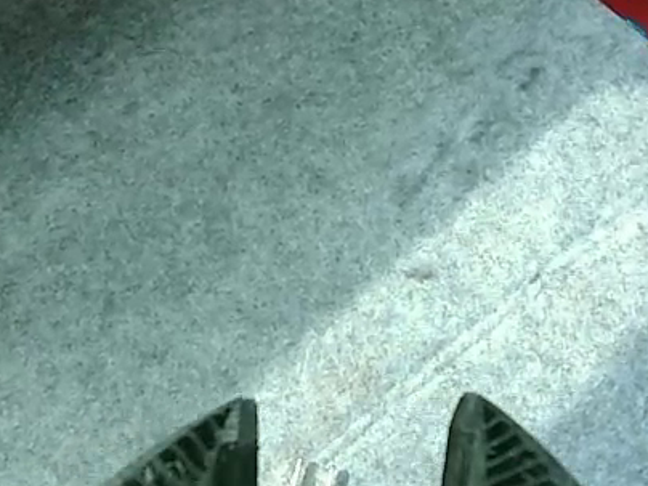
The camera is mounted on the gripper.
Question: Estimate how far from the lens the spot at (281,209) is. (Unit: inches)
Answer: 12.3 inches from the camera.

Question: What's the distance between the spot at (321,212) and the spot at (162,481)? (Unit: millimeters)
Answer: Approximately 217 millimeters.

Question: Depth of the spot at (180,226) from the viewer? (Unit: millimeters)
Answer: I'd say 308 millimeters.

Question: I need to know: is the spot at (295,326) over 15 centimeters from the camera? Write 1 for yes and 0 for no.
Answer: 1

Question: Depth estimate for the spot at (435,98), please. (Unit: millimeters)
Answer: The spot at (435,98) sits about 335 millimeters away.

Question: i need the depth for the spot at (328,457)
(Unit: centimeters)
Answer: About 27.7 centimeters from the camera.

